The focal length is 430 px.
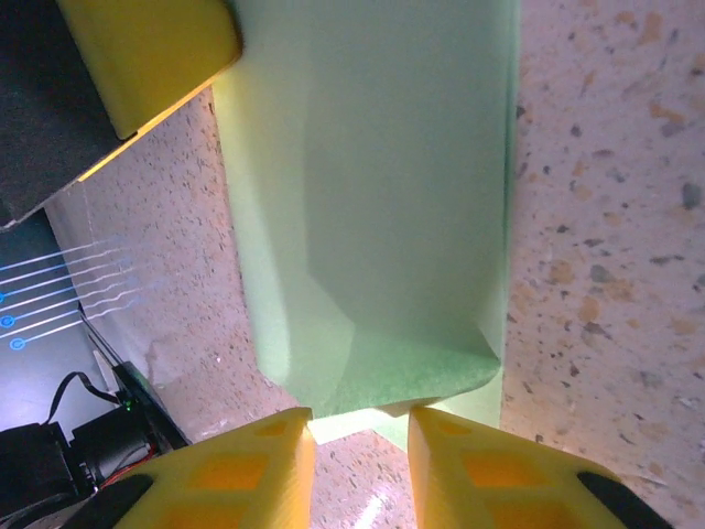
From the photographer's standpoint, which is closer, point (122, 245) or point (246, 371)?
point (246, 371)

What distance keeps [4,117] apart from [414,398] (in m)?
0.107

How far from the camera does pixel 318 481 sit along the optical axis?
17.4cm

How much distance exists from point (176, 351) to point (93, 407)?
499mm

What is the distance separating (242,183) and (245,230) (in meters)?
0.017

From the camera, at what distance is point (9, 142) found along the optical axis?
0.088 meters

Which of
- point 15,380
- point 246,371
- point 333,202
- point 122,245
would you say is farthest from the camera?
point 15,380

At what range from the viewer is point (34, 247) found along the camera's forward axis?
2.002 feet

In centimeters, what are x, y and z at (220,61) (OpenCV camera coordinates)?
(-3.3, -5.2, 10.7)

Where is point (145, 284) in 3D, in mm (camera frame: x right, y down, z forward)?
(-136, 10, 281)

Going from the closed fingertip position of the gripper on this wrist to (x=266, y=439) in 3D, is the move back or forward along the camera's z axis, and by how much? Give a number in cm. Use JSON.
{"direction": "back", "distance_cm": 1.8}

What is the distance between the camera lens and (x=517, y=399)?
8.5 centimetres

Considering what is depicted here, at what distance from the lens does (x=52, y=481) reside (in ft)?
1.153

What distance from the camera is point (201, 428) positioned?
0.995ft

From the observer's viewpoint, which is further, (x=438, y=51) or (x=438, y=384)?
(x=438, y=384)

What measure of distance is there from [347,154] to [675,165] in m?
0.061

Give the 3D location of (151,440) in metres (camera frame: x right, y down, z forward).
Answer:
(-0.196, 0.166, 0.414)

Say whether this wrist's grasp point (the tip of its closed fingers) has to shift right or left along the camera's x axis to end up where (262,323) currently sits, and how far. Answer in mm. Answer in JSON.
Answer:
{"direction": "left", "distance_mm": 35}

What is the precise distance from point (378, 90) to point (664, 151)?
5.0cm

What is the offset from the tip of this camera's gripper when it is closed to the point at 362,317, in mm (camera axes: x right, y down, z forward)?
(1, -22, 20)

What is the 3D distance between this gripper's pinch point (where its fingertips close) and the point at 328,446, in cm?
7.1

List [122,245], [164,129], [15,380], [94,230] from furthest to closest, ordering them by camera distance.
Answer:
[15,380] → [94,230] → [122,245] → [164,129]

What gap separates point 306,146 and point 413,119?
0.113ft

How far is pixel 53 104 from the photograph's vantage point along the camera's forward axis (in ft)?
0.288

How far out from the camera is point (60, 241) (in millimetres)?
560

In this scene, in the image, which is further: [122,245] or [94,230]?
[94,230]

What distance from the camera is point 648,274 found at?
0.197 ft
